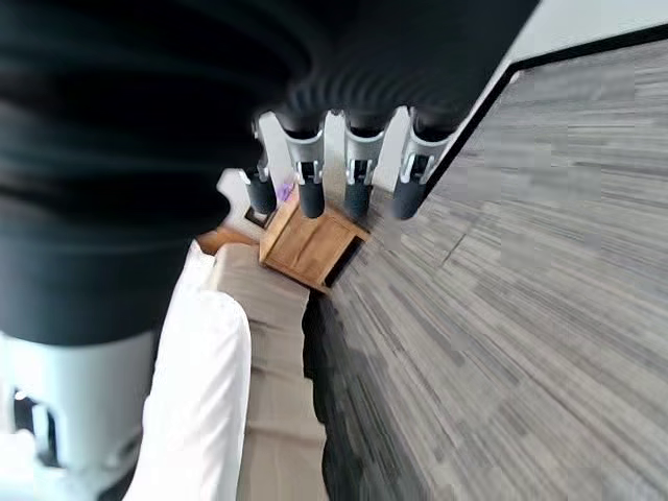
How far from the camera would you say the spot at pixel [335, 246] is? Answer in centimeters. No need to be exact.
about 150 cm

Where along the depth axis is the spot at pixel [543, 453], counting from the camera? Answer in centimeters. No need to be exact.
about 59 cm

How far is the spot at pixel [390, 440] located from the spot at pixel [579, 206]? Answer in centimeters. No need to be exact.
about 73 cm

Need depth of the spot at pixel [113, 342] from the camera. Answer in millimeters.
about 88 mm

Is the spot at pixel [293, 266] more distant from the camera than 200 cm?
nope

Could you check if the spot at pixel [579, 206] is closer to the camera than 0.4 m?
nope

